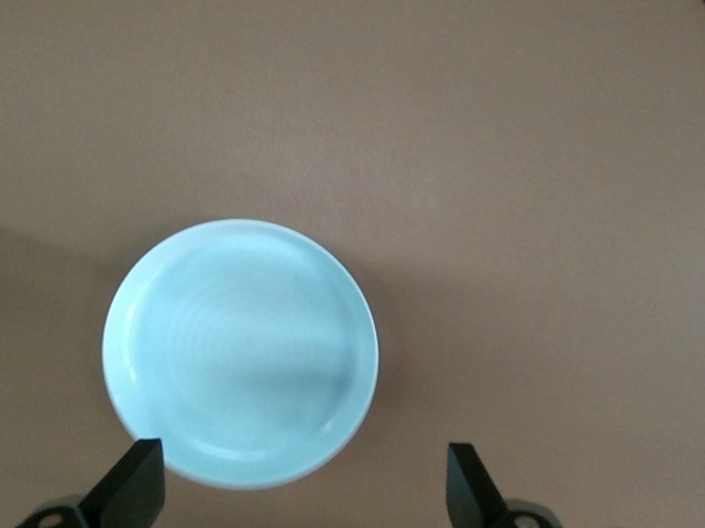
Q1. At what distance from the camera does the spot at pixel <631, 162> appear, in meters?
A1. 0.342 m

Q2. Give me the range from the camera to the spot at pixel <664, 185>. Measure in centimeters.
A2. 34.5 cm

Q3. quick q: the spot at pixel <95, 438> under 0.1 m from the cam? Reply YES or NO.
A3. NO

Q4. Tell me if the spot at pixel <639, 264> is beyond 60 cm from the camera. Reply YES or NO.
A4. NO

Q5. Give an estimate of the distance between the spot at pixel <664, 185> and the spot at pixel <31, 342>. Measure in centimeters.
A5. 46.0 cm

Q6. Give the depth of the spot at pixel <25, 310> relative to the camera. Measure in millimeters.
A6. 330 mm

